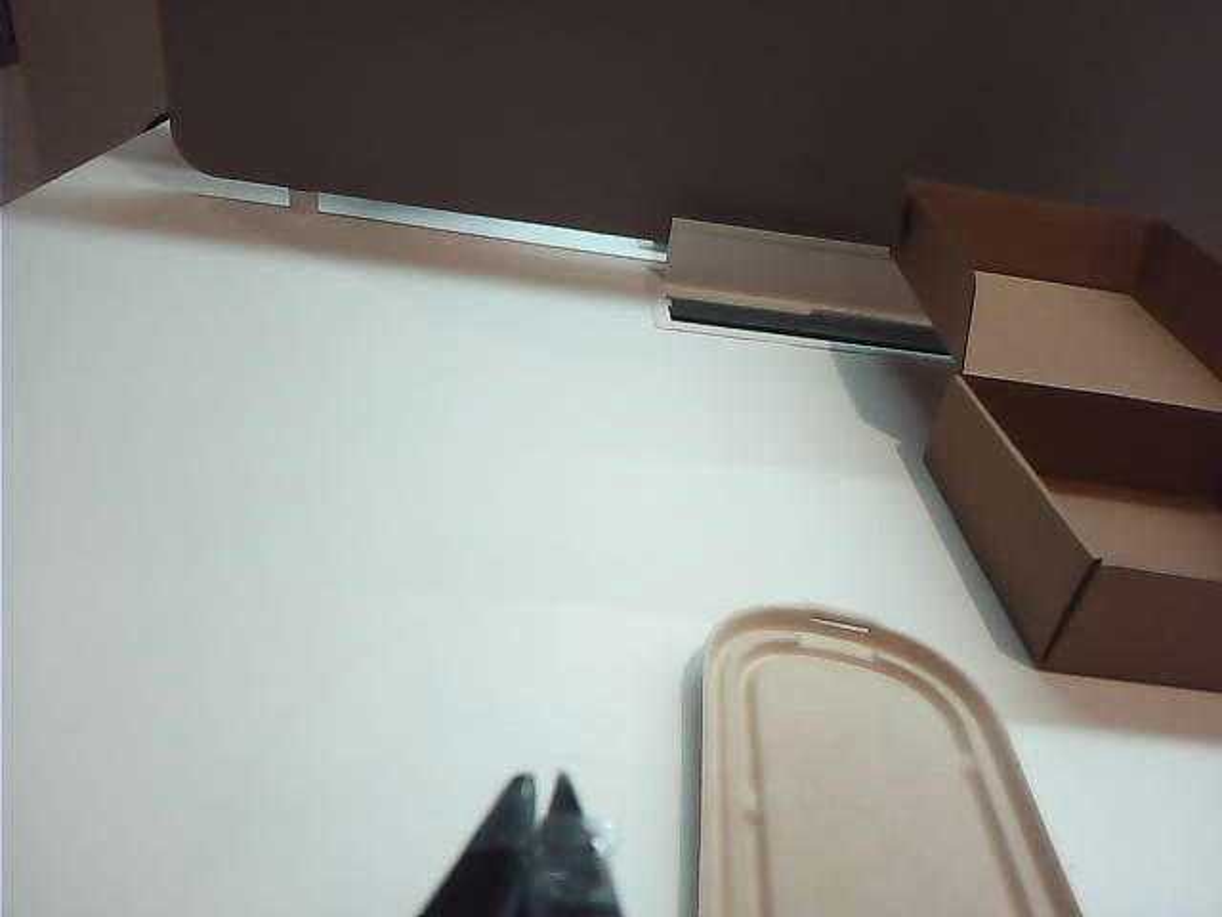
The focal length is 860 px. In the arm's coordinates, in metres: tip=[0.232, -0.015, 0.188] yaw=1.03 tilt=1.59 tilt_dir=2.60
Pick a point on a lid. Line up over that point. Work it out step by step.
Lid: at (860, 774)
Where the gripper would land: below the image
Error right in the image: about 0.120 m
Error up in the image: about 0.173 m
Image right, in the arm's axes = (cos(yaw), sin(yaw)) = (cos(1.03), sin(1.03)) = (0.515, 0.857)
Image up, in the arm's axes = (-sin(yaw), cos(yaw)) = (-0.857, 0.515)
Move = error right * image right + error up * image up = 0.120 * (0.515, 0.857) + 0.173 * (-0.857, 0.515) = (-0.086, 0.192) m
Target = tip + move = (0.232, -0.015) + (-0.086, 0.192) = (0.146, 0.177) m
Distance to move = sqrt((-0.086)^2 + 0.192^2) = 0.210 m
Lined up before moving (within 0.02 m)? 0.210 >= 0.02, so no
